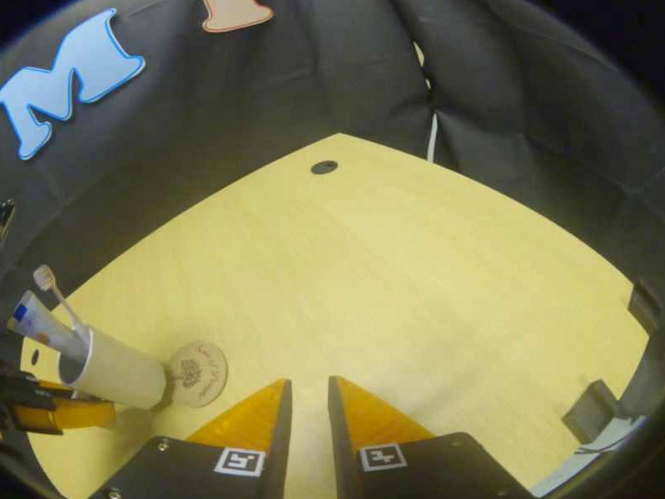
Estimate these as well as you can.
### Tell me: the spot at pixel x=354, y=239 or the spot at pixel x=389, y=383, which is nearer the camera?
the spot at pixel x=389, y=383

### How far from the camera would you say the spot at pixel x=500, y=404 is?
16.7 cm

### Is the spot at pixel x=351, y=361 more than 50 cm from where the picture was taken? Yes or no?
no

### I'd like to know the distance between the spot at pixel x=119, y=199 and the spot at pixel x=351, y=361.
58.3 cm

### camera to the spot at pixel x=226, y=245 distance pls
42.5 cm

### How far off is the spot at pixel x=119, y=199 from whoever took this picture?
46.0 cm

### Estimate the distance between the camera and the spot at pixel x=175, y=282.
39.0 cm

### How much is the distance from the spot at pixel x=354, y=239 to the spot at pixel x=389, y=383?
20.9 cm

